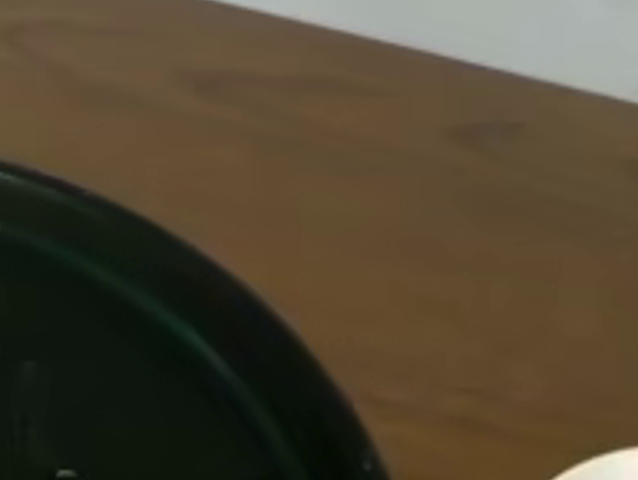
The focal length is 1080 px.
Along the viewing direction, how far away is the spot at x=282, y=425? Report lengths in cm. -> I'd say 35.3 centimetres.
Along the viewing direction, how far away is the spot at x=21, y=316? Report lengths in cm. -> I'd say 37.4 centimetres.
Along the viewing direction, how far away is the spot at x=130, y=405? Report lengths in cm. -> I'd say 35.0 centimetres.
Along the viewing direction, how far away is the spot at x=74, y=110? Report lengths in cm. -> I'd say 51.2 centimetres.
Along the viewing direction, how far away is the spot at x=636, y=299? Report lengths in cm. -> I'd say 47.0 centimetres.
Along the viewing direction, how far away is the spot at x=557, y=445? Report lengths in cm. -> I'd say 38.5 centimetres.
